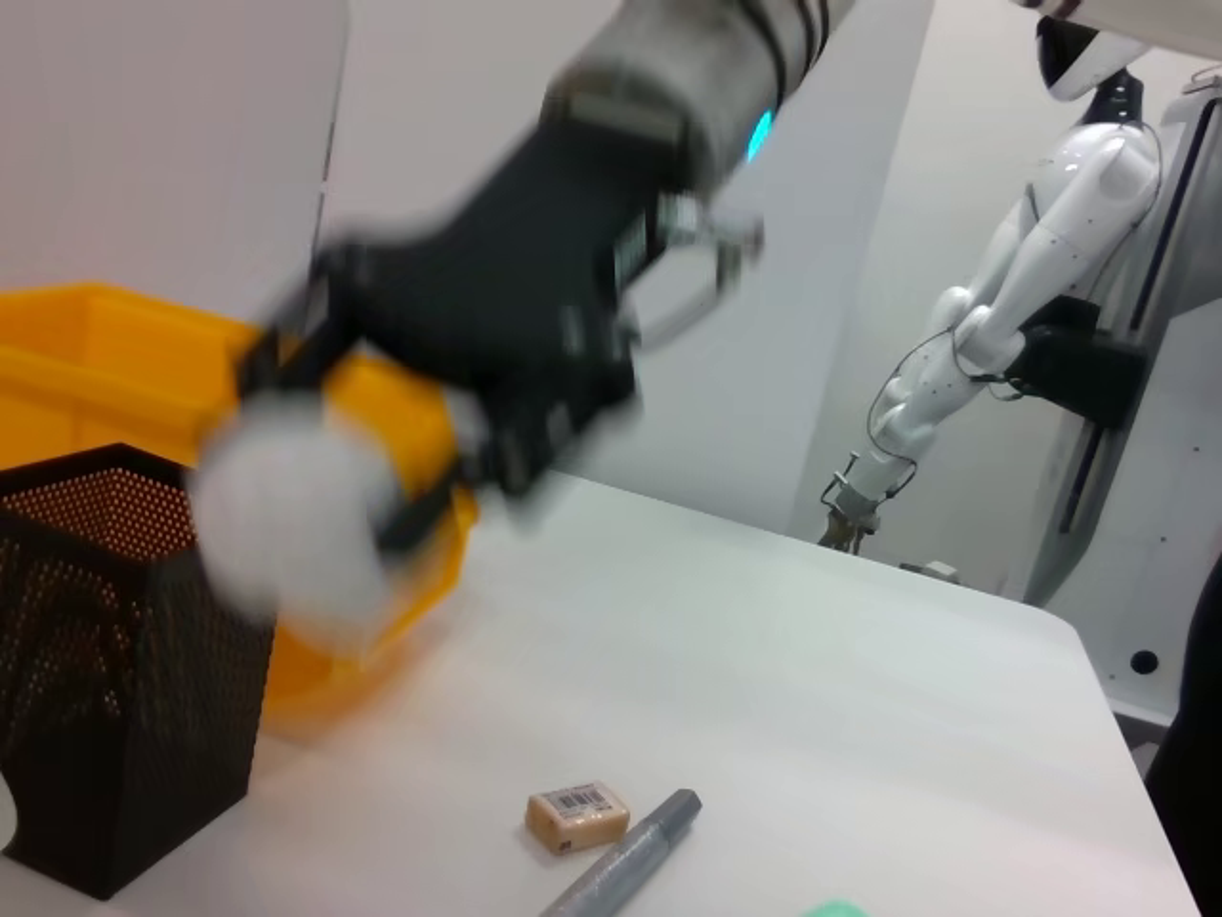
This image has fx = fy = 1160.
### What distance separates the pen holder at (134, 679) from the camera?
about 32.4 centimetres

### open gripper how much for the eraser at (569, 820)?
about 2.3 centimetres

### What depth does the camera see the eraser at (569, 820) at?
about 41.2 centimetres

